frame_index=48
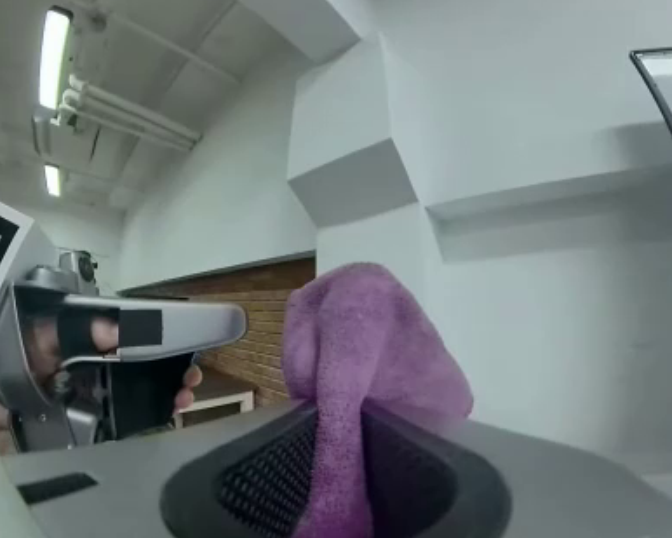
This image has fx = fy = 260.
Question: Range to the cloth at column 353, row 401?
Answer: 3.8in.

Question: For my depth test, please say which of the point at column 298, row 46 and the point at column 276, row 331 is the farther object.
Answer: The point at column 276, row 331.

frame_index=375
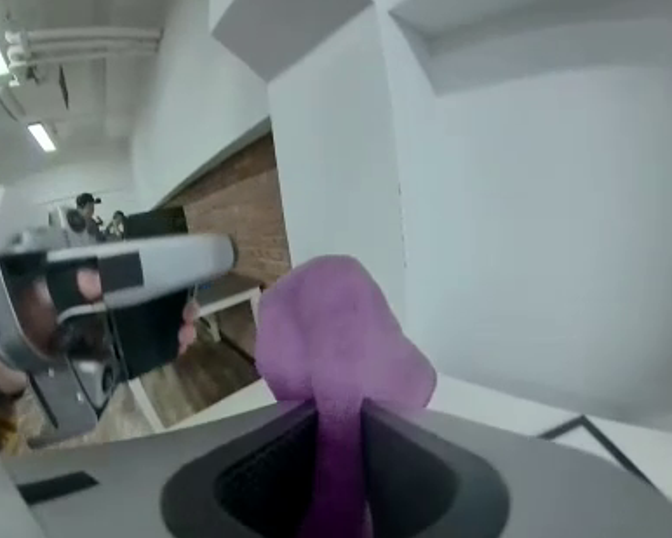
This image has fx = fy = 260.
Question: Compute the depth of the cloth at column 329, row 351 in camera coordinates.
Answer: 4.1in.

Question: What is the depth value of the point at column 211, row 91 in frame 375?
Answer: 41.8in.

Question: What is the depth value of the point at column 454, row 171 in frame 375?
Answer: 21.4in.

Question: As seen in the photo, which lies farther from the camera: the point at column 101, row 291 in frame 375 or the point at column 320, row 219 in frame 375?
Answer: The point at column 320, row 219 in frame 375.

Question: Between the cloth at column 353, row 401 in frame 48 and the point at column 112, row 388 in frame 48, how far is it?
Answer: 5.9in.

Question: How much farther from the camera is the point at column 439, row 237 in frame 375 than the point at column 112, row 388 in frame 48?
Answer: 18.2in.

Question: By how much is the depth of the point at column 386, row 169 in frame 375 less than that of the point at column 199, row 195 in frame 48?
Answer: 58.4in.

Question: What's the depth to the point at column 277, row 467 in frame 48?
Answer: 2.9in.

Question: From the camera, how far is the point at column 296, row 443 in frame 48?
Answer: 3.3in.

